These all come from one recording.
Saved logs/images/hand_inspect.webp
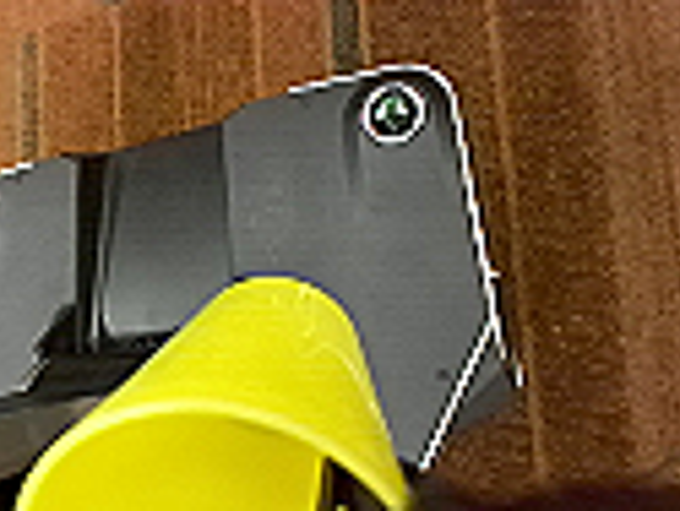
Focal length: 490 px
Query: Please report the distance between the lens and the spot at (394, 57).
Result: approx. 729 mm
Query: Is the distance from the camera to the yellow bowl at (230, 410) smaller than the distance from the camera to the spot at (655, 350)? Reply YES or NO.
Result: YES
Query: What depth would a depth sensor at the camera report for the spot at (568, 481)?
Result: approx. 651 mm
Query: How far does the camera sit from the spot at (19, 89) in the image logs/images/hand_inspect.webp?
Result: approx. 895 mm
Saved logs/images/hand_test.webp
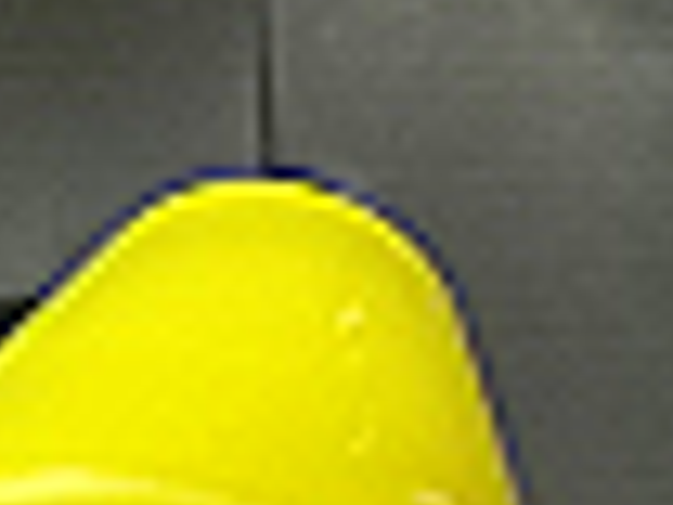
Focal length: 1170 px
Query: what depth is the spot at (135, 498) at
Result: approx. 87 mm
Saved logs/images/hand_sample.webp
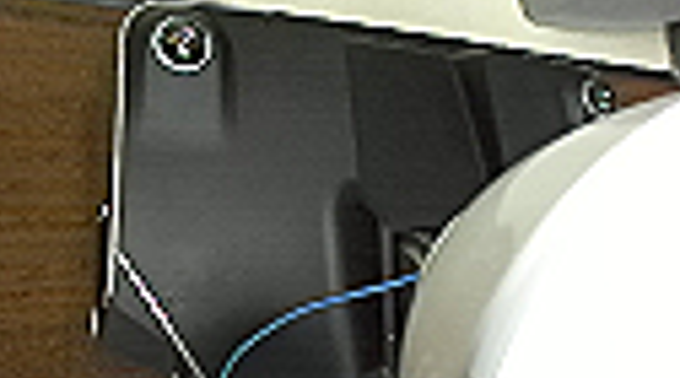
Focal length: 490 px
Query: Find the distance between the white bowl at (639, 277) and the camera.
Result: approx. 146 mm
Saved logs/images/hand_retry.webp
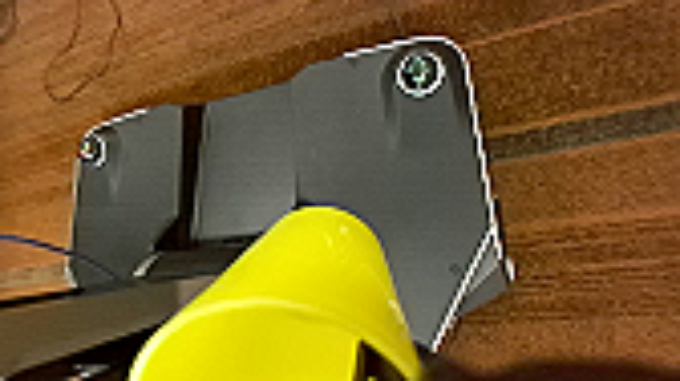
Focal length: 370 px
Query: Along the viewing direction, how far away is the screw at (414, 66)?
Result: approx. 435 mm
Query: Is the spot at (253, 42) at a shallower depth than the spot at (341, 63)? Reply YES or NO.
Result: NO
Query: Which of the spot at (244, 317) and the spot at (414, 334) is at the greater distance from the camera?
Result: the spot at (414, 334)
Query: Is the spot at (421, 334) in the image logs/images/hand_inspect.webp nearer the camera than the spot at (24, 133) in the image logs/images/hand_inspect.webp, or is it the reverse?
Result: the spot at (421, 334) in the image logs/images/hand_inspect.webp
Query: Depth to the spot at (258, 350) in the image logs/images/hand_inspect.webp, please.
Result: approx. 127 mm
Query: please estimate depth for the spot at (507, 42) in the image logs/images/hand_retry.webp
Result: approx. 650 mm
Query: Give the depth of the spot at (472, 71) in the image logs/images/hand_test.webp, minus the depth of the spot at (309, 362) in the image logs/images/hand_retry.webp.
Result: 300 mm
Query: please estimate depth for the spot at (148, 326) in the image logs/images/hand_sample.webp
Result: approx. 398 mm
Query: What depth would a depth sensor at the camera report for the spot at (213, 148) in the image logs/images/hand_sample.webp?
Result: approx. 451 mm
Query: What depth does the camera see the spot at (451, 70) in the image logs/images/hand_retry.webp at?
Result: approx. 424 mm
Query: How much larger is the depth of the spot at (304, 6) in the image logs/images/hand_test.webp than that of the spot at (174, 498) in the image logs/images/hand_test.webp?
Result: approx. 380 mm
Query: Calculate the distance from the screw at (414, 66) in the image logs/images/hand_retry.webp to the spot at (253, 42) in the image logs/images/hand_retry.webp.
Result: approx. 539 mm
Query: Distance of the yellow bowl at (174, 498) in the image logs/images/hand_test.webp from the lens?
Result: approx. 87 mm
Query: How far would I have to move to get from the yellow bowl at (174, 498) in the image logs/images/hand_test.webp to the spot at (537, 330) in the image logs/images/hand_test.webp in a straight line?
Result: approx. 348 mm
